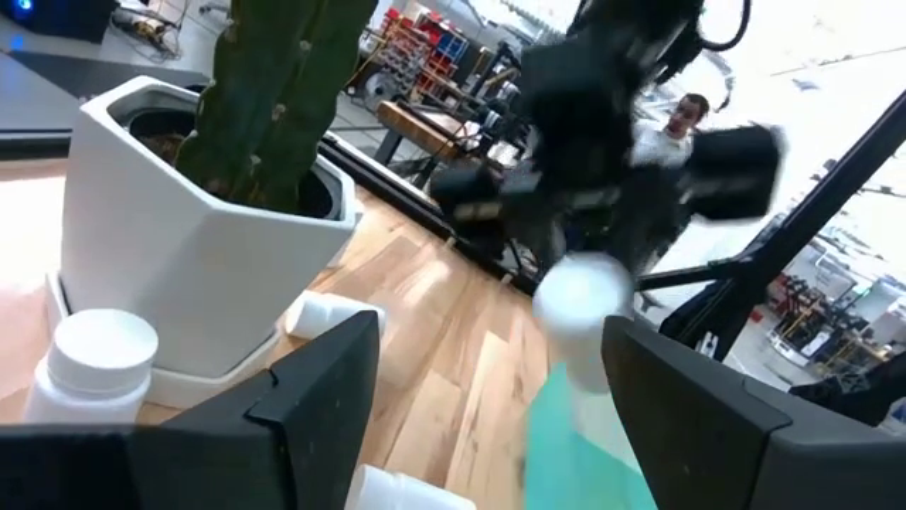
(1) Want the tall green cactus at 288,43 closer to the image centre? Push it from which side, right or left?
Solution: Left.
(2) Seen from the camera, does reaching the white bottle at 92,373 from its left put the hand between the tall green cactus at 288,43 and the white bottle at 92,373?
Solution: No.
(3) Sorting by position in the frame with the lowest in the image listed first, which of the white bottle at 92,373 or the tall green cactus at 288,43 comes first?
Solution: The white bottle.
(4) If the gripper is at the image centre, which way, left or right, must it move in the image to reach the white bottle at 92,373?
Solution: Left.
